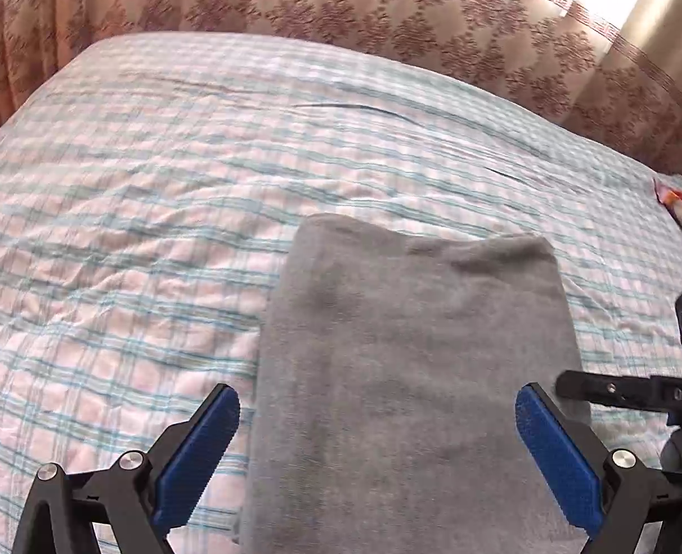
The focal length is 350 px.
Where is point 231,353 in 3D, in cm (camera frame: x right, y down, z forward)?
(-7.4, 5.0, 21.9)

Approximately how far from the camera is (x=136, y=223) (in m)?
0.252

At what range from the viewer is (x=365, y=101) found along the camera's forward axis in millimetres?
444

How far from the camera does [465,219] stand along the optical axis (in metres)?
0.346

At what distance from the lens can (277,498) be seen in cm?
11.4

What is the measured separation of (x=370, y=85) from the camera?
0.456 m

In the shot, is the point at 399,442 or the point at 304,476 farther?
the point at 399,442

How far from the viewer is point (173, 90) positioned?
0.369 metres

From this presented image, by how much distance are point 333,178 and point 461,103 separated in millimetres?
321

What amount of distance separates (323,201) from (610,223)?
0.466m

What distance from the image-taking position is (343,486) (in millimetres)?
127

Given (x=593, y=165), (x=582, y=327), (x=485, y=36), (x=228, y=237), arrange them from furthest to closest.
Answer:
(x=485, y=36) → (x=593, y=165) → (x=582, y=327) → (x=228, y=237)

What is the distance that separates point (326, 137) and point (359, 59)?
0.249 metres

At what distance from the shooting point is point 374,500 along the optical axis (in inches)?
4.92

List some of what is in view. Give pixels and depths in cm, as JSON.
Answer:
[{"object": "patterned curtain", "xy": [378, 19], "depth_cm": 61.0}, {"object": "plaid bed", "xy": [125, 237], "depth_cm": 24.3}, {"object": "grey pants", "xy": [412, 405], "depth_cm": 16.5}]

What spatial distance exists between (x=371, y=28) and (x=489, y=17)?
0.899 ft

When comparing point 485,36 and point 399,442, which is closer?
point 399,442

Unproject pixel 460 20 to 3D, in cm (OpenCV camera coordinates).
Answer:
(26.0, -60.9, 61.1)
